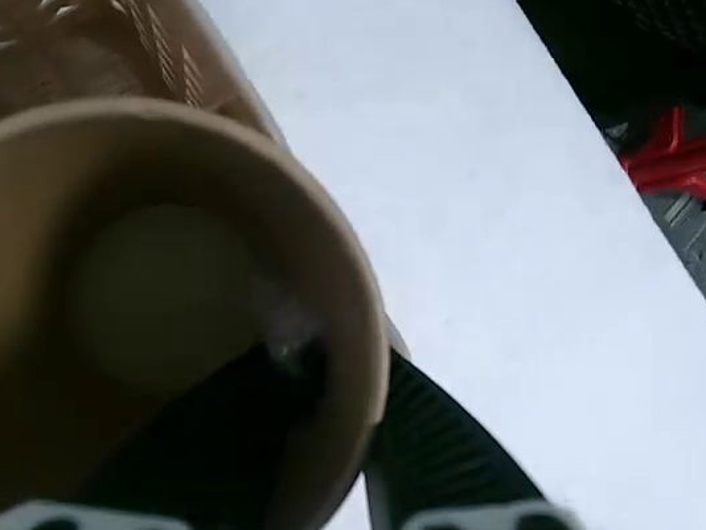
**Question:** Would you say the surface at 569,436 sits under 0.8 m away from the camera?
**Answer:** yes

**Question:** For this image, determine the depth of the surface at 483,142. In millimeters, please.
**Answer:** 275 mm

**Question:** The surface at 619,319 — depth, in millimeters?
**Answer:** 318 mm

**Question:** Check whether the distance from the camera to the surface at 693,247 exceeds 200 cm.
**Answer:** no

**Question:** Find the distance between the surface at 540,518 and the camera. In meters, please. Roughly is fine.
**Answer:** 0.08 m

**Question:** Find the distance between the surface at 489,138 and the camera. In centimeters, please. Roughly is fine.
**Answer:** 28 cm

